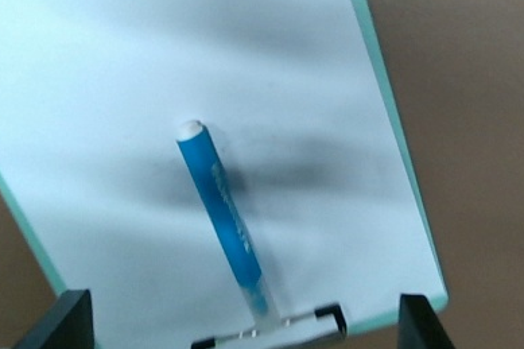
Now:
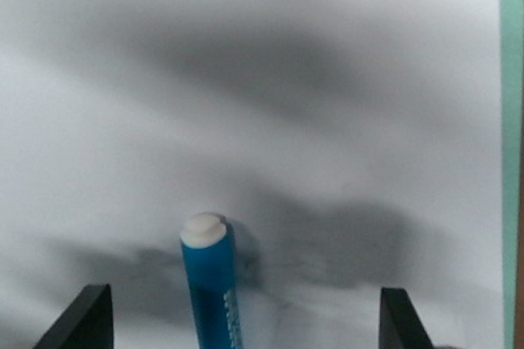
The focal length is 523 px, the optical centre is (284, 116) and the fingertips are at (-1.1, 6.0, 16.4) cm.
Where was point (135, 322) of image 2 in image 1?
[163, 202]
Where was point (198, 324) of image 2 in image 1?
[200, 191]
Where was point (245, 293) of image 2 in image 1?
[227, 168]
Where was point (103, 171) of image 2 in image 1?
[121, 105]
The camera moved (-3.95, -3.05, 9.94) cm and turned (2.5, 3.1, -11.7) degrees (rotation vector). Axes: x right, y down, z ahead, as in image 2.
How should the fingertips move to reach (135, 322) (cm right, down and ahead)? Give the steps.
Same point in image 1: (163, 202)
Lens distortion: small
Corrected for the turn = (163, 202) rotated by (-2.5, -3.1, 11.7) degrees = (114, 197)
Parallax in y = 197 - 322 = -125 px
Pixels from centre = 197 - 116 = 81 px
Depth = (focal length × move down - pixels from centre × move ahead) / parallax = (523 × (-3.05) - 81 × 9.94) / (-125) = (-1595.15 - 805.14) / (-125) = -2400.29 / (-125) = 19.2 cm
Right of the camera = (x - centre x) × depth / focal length = (135 - 284) × 19.2 / 523 = -5.5 cm
Down from the camera = (y - centre y) × depth / focal length = (322 - 116) × 19.2 / 523 = 7.6 cm
From the fingertips = (right, down, depth) - fingertips = (-5.5, 7.6, 19.2) - (-1.1, 6.0, 16.4) = (-4.4, 1.6, 2.8) cm
If I closed now, would that point be between the fingertips? no
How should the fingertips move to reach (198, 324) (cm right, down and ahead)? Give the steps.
Same point in image 1: (200, 191)
Lens distortion: small
Corrected for the turn = (200, 191) rotated by (-2.5, -3.1, 11.7) degrees = (154, 193)
Parallax in y = 193 - 324 = -131 px
Pixels from centre = 193 - 116 = 77 px
Depth = (focal length × move down - pixels from centre × move ahead) / parallax = (523 × (-3.05) - 77 × 9.94) / (-131) = (-1595.15 - 765.38) / (-131) = -2360.53 / (-131) = 18.0 cm
Right of the camera = (x - centre x) × depth / focal length = (198 - 284) × 18.0 / 523 = -3.0 cm
Down from the camera = (y - centre y) × depth / focal length = (324 - 116) × 18.0 / 523 = 7.2 cm
From the fingertips = (right, down, depth) - fingertips = (-3.0, 7.2, 18.0) - (-1.1, 6.0, 16.4) = (-1.9, 1.2, 1.6) cm
If I closed now, would that point be between the fingertips? maybe
